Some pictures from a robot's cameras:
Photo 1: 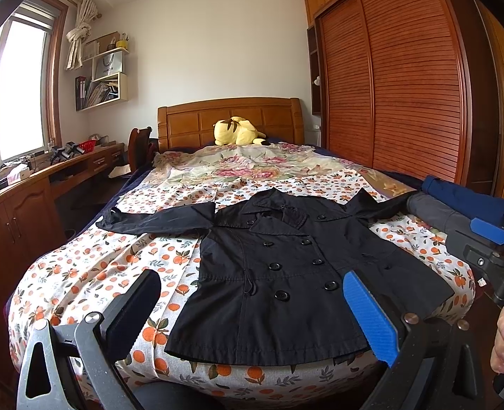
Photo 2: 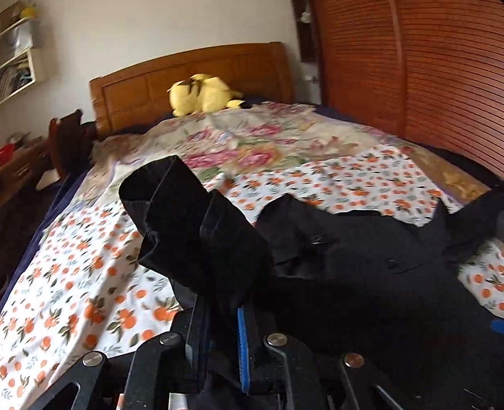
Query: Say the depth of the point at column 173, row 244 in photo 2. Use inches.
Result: 3.5
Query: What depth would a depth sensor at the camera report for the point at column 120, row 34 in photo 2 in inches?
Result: 49.4
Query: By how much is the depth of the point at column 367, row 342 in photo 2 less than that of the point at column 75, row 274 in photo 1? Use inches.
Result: 5.0
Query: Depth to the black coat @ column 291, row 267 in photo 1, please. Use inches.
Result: 16.1
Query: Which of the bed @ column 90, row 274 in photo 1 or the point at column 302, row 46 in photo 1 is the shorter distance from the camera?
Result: bed @ column 90, row 274 in photo 1
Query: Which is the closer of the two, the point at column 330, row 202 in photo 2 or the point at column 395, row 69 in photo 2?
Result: point at column 330, row 202 in photo 2
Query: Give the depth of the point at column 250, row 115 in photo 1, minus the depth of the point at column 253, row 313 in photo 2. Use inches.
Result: 72.6
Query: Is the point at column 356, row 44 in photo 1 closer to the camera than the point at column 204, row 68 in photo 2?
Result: yes
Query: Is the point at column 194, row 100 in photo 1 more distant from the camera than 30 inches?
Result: yes
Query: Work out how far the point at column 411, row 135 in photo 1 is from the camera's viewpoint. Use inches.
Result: 32.9
